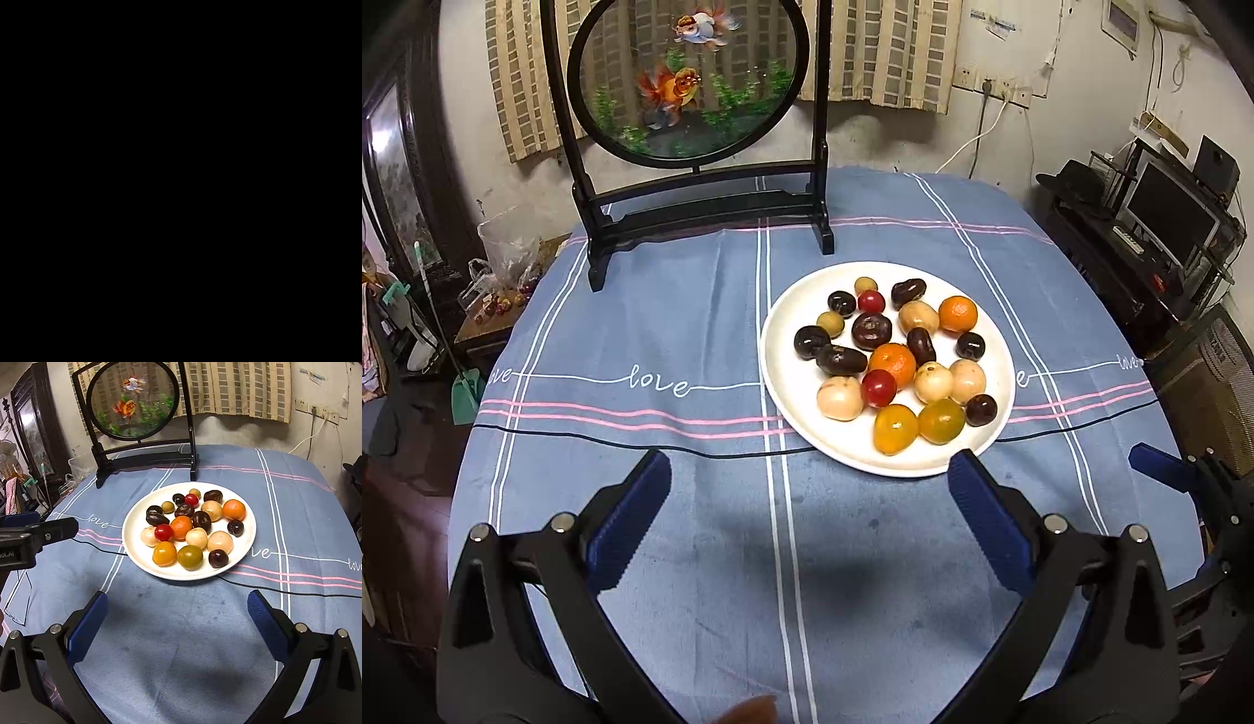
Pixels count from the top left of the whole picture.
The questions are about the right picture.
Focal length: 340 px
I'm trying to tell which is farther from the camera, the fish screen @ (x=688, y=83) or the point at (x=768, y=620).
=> The fish screen @ (x=688, y=83)
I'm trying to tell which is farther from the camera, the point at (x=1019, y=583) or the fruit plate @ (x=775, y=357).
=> The fruit plate @ (x=775, y=357)
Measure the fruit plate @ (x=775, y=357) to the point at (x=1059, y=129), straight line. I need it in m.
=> 1.458 m
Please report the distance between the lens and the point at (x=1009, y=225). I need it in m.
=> 0.509 m
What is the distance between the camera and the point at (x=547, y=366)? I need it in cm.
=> 32.4 cm
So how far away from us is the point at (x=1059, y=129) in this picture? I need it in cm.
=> 84.8 cm
